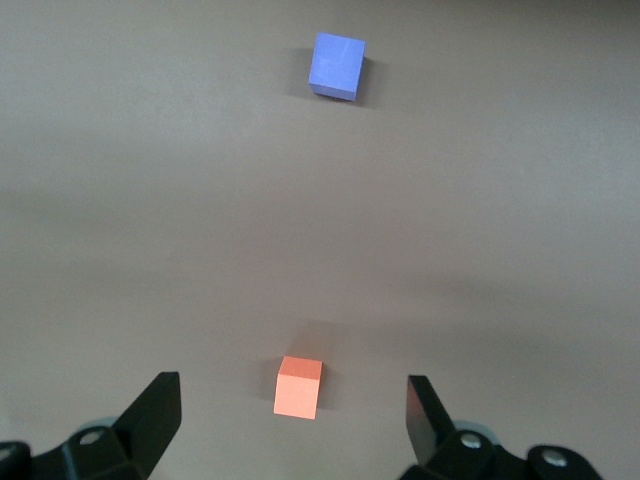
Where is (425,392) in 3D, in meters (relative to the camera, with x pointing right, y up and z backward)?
(0.035, -0.051, -0.131)

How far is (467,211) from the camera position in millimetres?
548

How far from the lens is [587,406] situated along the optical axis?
1.926 ft

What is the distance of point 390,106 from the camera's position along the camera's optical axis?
0.53m

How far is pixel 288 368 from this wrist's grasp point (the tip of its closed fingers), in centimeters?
42.8

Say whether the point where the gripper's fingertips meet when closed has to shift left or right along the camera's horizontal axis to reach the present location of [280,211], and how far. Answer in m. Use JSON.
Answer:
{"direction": "left", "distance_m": 0.050}

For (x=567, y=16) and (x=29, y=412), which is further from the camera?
(x=29, y=412)

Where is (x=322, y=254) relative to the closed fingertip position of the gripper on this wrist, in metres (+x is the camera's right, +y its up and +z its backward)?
(0.011, 0.041, -0.407)

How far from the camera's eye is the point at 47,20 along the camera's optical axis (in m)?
0.54

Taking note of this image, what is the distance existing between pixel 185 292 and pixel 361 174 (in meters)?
0.32

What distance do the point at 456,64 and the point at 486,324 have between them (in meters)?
0.37

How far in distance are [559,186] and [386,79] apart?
28.3 cm

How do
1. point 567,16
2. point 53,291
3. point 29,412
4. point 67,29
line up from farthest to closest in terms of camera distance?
point 29,412, point 53,291, point 67,29, point 567,16

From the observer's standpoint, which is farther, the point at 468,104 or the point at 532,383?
the point at 532,383

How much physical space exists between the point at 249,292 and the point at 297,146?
22.8cm

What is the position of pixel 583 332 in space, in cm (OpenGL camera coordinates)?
(38.7, -13.5, -56.8)

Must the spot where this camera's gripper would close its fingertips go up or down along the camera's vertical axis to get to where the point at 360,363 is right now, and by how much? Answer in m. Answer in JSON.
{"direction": "down", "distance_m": 0.129}

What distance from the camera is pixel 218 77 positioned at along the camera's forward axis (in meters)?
0.54

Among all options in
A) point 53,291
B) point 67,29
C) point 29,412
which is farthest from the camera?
point 29,412

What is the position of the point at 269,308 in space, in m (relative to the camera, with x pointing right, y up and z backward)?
(-0.081, -0.102, -0.590)

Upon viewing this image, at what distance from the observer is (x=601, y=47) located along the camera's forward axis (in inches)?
19.78

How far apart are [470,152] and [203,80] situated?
1.264ft

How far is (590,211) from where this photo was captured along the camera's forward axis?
0.54m

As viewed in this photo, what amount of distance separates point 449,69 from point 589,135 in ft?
0.69

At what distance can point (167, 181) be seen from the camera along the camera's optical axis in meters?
0.57

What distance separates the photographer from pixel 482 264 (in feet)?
1.84

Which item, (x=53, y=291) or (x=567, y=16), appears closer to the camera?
(x=567, y=16)
